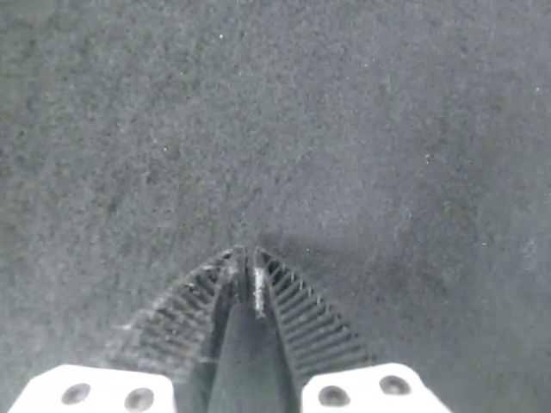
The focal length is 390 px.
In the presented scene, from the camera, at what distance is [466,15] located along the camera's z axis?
15.6 centimetres

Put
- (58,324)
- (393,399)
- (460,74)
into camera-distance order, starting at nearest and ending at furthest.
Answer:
1. (393,399)
2. (58,324)
3. (460,74)

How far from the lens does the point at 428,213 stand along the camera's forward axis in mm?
146

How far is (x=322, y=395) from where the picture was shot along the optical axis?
7.9cm

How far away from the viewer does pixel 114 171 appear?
13.5 cm

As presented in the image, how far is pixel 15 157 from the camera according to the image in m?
0.132

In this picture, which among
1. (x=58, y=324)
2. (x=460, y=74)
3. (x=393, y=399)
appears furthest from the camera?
(x=460, y=74)

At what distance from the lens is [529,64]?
0.518ft

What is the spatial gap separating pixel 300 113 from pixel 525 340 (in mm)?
120

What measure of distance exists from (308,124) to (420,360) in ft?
0.310

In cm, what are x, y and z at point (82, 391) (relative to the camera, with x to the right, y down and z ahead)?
(-3.8, 3.8, 7.9)

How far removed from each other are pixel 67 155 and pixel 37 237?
2.9cm

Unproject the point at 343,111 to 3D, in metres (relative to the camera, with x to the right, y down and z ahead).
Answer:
(0.027, -0.033, 0.145)

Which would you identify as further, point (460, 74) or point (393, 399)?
point (460, 74)

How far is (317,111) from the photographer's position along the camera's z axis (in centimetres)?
14.4

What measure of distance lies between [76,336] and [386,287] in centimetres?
10.8

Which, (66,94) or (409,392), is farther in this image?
(66,94)

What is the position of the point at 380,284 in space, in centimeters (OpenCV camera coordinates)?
(4.0, 3.0, 14.2)

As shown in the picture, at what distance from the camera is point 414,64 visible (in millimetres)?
150

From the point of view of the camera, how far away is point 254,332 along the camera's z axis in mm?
136

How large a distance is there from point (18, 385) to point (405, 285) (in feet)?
0.446

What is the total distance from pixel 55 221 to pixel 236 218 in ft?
0.199

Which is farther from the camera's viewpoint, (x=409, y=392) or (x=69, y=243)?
(x=69, y=243)
